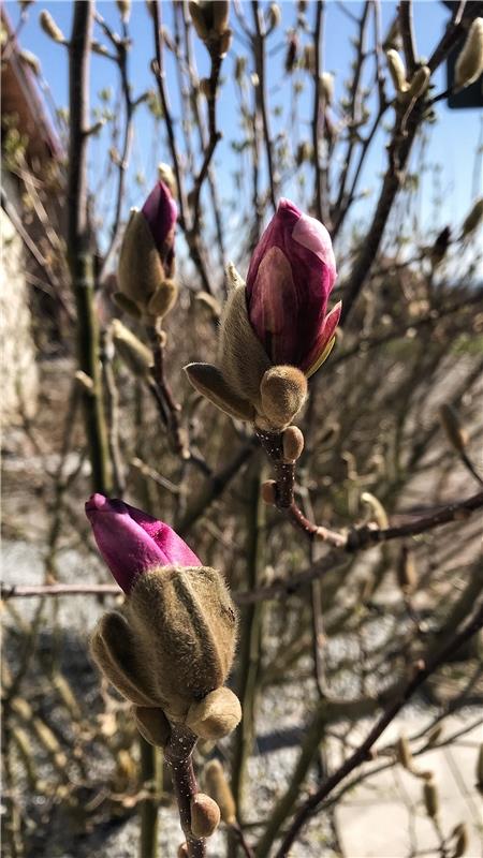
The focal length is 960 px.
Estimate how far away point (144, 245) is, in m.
0.270
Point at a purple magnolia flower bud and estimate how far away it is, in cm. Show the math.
Location: (292, 290)
Opposite edges: (288, 200), (305, 373)
Size in the image = sqrt((305 - 288)**2 + (373 - 200)**2) = 174 px
Real size ~ 3.8 cm
Depth = focal length * real size / size in the image = 960 * 3.8 / 174 = 21.0 cm
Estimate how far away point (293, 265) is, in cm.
20.8
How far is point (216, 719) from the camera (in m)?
0.192
